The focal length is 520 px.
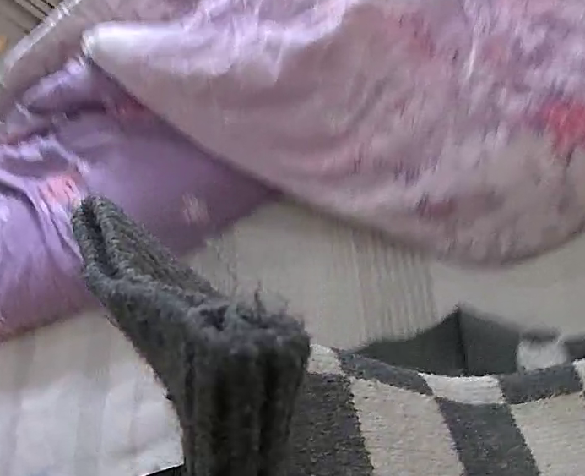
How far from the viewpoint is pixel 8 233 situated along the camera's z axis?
2.688 ft

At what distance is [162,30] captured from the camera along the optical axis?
606 millimetres

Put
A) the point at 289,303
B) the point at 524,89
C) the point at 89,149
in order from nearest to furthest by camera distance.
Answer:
the point at 524,89 → the point at 289,303 → the point at 89,149

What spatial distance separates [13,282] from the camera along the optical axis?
0.79 metres

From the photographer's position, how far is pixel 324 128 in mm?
522

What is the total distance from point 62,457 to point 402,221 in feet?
1.82

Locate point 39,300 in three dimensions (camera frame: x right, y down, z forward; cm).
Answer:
(-40.9, 9.4, 77.7)

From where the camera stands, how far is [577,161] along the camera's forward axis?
39.5 cm

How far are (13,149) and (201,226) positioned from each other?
0.56 m

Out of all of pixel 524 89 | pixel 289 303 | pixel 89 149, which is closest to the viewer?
pixel 524 89

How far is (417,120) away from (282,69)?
5.72 inches

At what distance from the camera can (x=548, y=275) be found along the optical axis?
407 millimetres

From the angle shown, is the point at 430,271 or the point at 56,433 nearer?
the point at 430,271

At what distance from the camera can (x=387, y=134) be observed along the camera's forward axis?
487mm

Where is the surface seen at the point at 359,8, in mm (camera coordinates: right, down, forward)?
(69, -222, 473)

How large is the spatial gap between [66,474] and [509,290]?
0.60 m

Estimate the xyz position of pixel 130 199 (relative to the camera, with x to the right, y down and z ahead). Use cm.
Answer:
(-21.2, -5.3, 67.2)

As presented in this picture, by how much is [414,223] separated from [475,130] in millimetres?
111

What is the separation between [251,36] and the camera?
1.705 ft

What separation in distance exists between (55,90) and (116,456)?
2.150 ft

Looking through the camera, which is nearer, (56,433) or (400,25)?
(400,25)

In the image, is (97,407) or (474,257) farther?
(97,407)

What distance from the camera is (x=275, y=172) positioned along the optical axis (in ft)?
1.87
